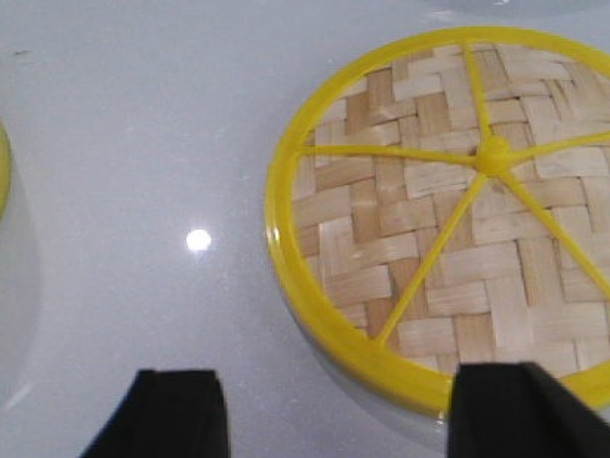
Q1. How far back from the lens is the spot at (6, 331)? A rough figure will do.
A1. approximately 0.36 m

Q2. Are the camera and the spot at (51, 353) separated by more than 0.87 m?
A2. nope

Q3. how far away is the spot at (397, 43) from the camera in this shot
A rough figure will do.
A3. approximately 0.41 m

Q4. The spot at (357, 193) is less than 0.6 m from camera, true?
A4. yep

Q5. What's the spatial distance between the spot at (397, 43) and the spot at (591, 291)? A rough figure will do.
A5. approximately 0.18 m

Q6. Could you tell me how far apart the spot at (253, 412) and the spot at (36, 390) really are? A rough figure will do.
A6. approximately 0.10 m

